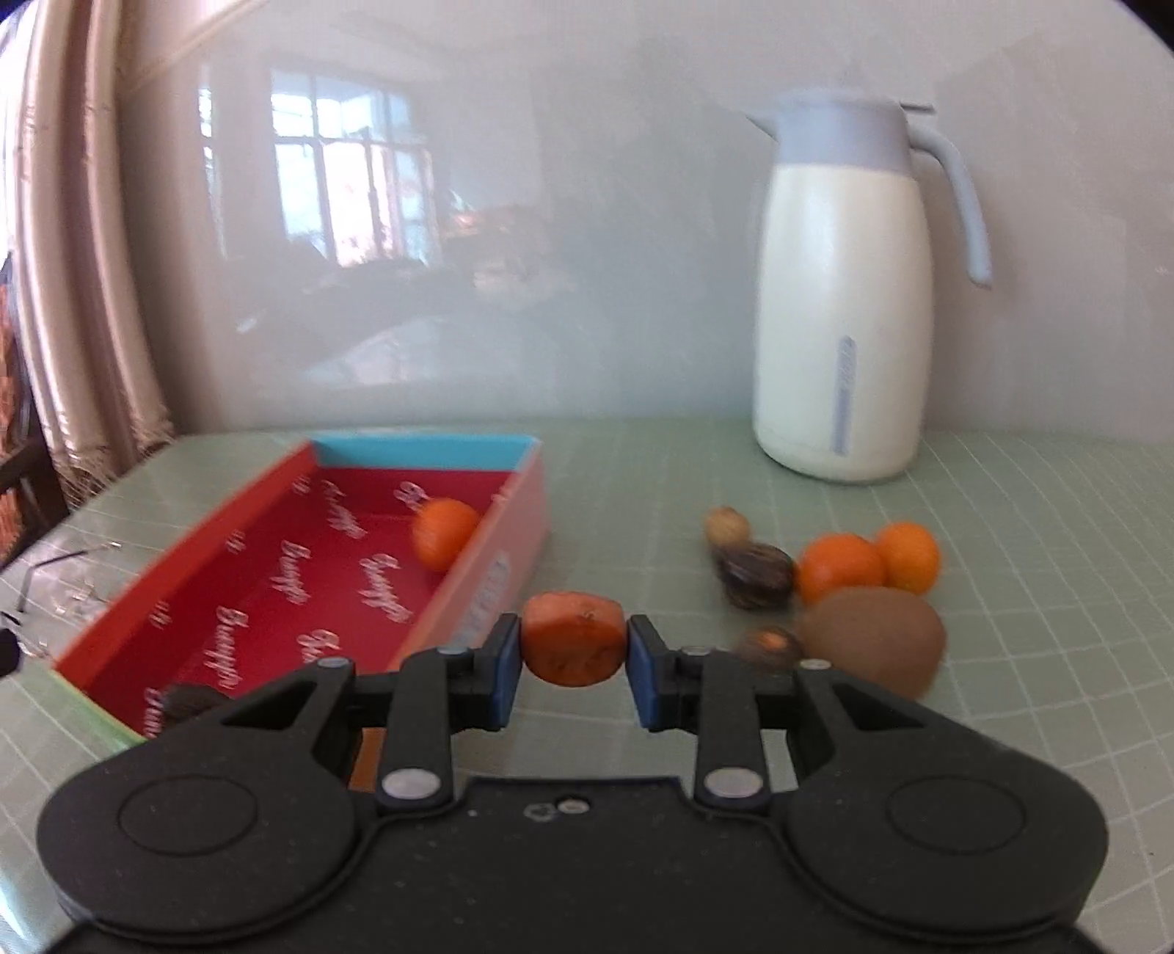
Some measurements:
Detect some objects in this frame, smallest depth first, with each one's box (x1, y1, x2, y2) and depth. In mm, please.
1. orange fruit: [520, 592, 627, 687]; 116 mm
2. dark brown mushroom: [161, 683, 232, 730]; 165 mm
3. brown kiwi: [795, 587, 947, 700]; 168 mm
4. orange fruit: [798, 533, 886, 606]; 218 mm
5. orange fruit: [875, 522, 941, 595]; 220 mm
6. dark brown mushroom: [714, 543, 795, 610]; 235 mm
7. orange fruit: [412, 498, 481, 572]; 275 mm
8. white thermos jug: [754, 90, 991, 481]; 293 mm
9. red box: [56, 433, 549, 736]; 311 mm

